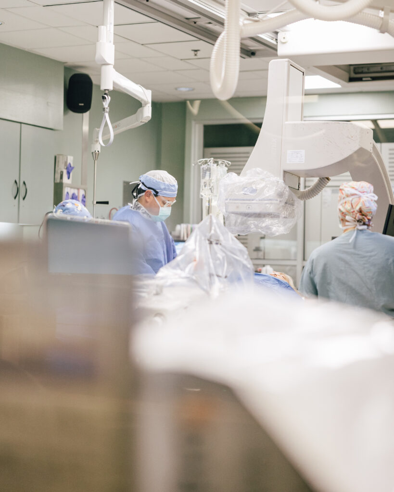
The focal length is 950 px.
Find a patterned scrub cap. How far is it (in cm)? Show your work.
Pixel: (357, 203)
Edges: (355, 181), (359, 224)
Span in pixels = √((359 − 355)² + (224 − 181)²) = 43 px
Actual span ≈ 21.8 cm
Depth = focal length × actual span ÷ span in pixels = 950 × 21.8 ÷ 43 = 481.6 cm
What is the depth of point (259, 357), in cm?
299.0
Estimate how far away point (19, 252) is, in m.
2.990
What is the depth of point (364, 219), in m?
4.785
